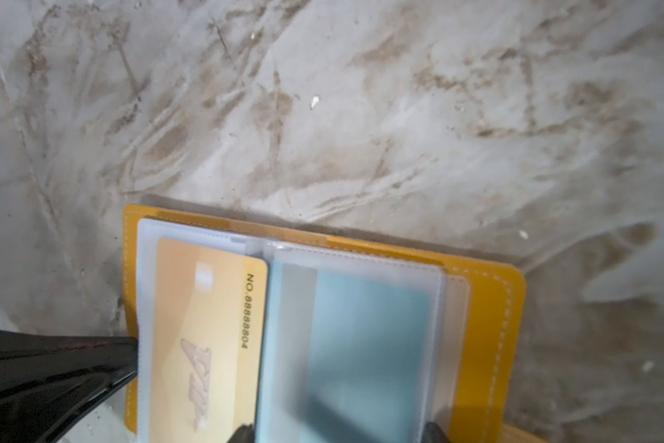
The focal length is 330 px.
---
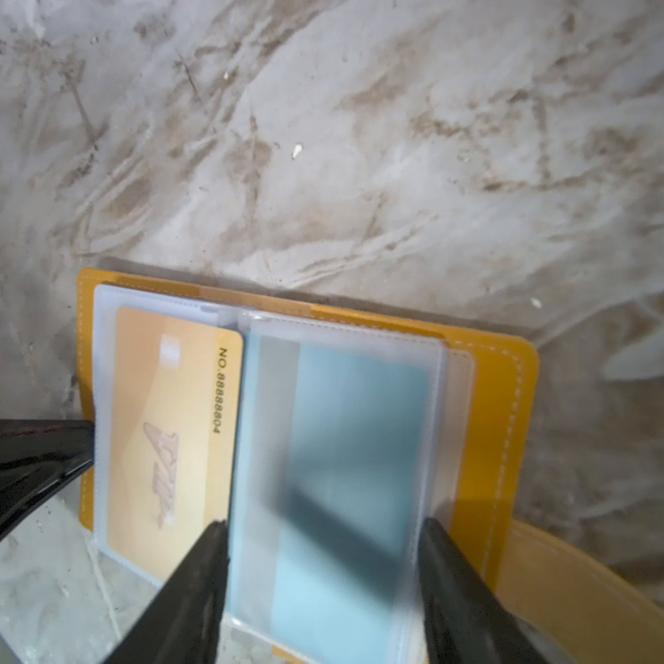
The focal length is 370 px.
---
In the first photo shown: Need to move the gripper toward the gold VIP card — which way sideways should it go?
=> Left
